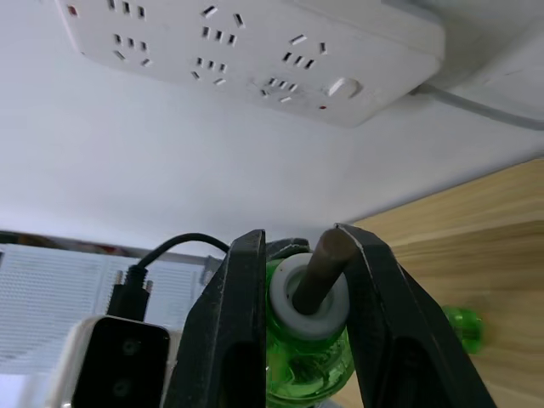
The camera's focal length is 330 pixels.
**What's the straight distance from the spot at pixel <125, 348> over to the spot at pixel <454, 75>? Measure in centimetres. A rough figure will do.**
24 cm

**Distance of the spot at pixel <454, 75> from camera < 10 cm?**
no

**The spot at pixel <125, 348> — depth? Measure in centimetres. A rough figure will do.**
15 cm

